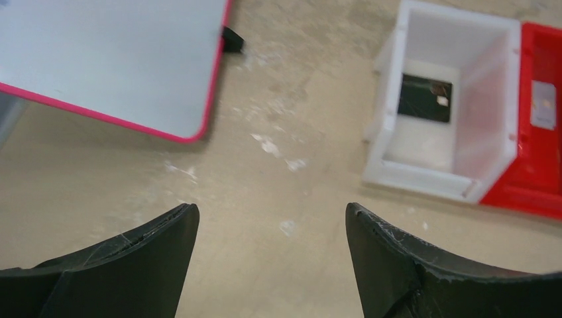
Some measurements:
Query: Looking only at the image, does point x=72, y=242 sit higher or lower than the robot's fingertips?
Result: lower
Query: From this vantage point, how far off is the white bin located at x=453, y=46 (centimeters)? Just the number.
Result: 31
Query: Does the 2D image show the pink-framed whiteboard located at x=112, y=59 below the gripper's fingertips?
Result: nope
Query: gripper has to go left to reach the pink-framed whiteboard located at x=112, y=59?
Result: yep
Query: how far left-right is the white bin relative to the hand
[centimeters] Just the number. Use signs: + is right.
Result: 19
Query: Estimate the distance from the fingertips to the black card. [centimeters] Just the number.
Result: 28
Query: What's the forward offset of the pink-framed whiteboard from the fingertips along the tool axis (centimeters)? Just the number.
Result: 15
